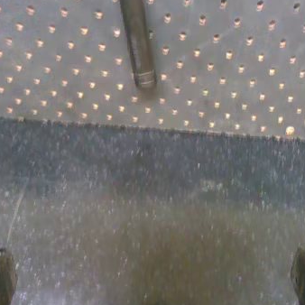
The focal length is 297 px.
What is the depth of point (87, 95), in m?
0.279
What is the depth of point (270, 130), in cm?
29.3
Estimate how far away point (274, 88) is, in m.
0.255
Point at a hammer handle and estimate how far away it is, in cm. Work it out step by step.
Location: (136, 42)
Edges: (128, 44), (150, 40)
Size in the image = √((150 − 128)² + (44 − 40)²) = 22 px
Real size ≈ 1.8 cm
Depth = focal length × real size ÷ size in the image = 297 × 1.8 ÷ 22 = 24.3 cm
